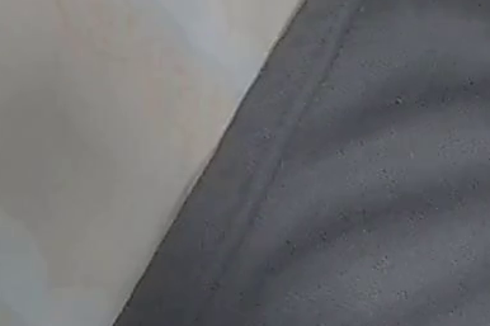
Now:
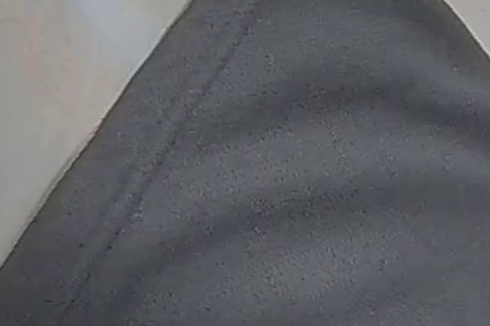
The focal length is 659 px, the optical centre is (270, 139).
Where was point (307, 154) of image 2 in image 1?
[409, 152]
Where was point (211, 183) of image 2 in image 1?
[322, 187]
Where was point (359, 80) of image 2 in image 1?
[453, 79]
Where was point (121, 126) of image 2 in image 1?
[237, 142]
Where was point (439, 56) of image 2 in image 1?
out of view
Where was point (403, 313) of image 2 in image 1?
out of view
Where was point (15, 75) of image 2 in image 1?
[140, 106]
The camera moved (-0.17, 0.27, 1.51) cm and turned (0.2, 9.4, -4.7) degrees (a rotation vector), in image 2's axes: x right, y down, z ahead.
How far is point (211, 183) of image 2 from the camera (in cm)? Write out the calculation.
In image 1: (322, 187)
Lens distortion: small
Corrected for the turn = (322, 187) rotated by (-0.2, -9.4, 4.7) degrees = (210, 189)
Parallax in y = 189 - 183 = 6 px, too small to triangulate
Depth by eye ≈ 16.0 cm
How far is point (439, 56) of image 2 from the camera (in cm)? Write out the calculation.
In image 1: out of view, so can't triangulate
Depth by eye ≈ 21.7 cm
